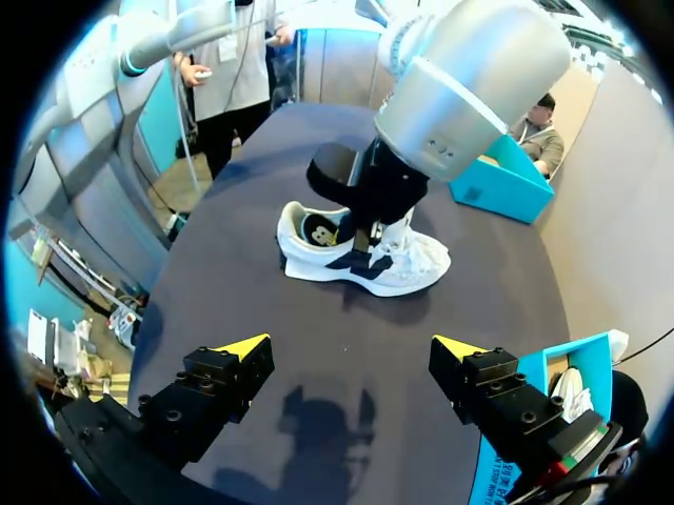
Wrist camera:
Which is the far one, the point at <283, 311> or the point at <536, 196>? Farther: the point at <536, 196>
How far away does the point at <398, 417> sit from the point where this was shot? It's 26.0 cm away.
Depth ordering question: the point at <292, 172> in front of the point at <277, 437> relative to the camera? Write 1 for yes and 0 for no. 0
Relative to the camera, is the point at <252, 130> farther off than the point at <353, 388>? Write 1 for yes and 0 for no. 1
